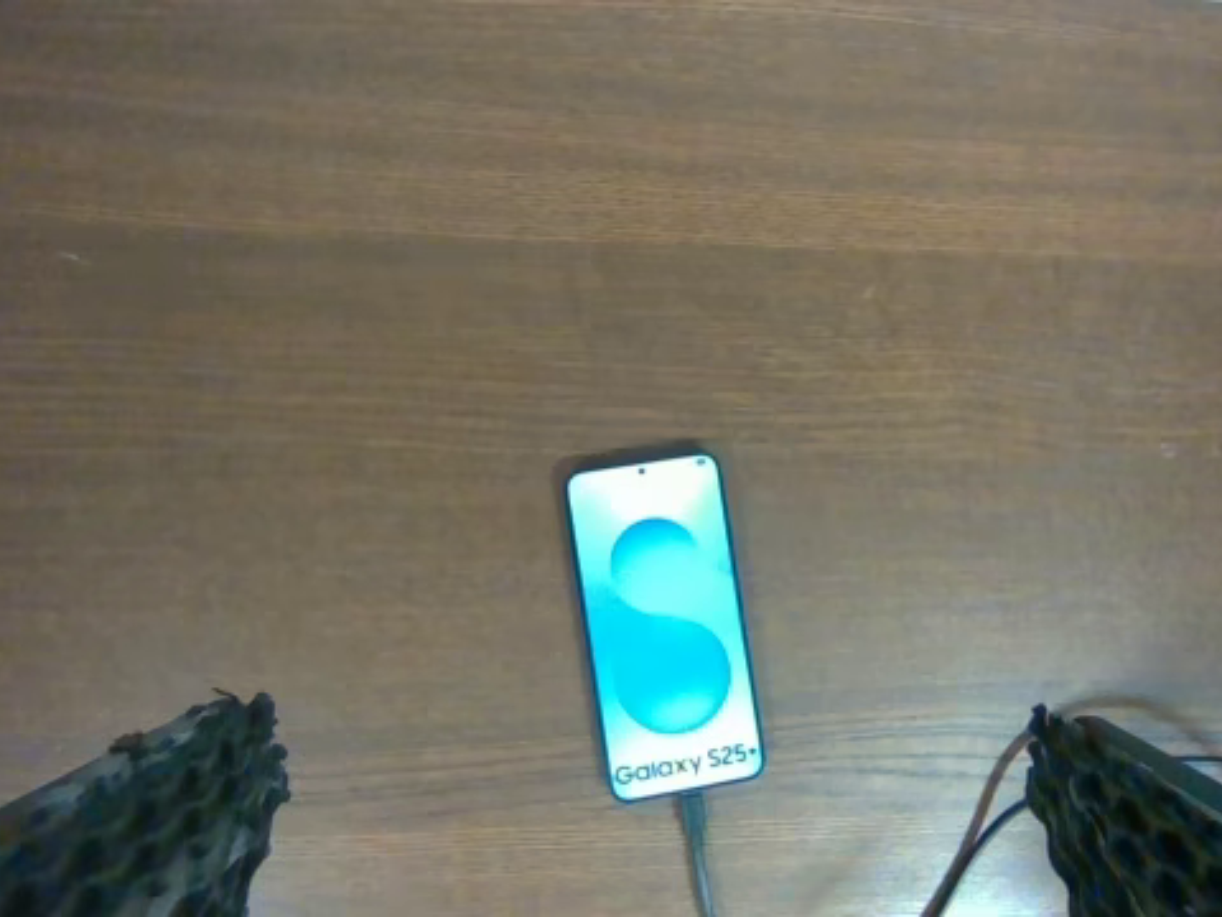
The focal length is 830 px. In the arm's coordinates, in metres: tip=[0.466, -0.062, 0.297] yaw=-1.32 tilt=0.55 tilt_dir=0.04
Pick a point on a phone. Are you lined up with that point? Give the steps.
Phone: at (647, 508)
Where the gripper would land: (592, 580)
Gap right in the picture ≈ 0.026 m
Gap up in the picture ≈ 0.035 m
Picture right, in the arm's axes = (cos(yaw), sin(yaw)) = (cos(-1.32), sin(-1.32)) = (0.248, -0.969)
Picture up, in the arm's axes = (-sin(yaw), cos(yaw)) = (0.969, 0.248)
Move = gap right * picture right + gap up * picture up = 0.026 * (0.248, -0.969) + 0.035 * (0.969, 0.248) = (0.040, -0.017) m
Goal = tip + move = (0.466, -0.062) + (0.040, -0.017) = (0.506, -0.079) m
Length of the move = sqrt(0.040^2 + (-0.017)^2) = 0.043 m
Lined up (within 0.02 m)? 0.043 >= 0.02, so no
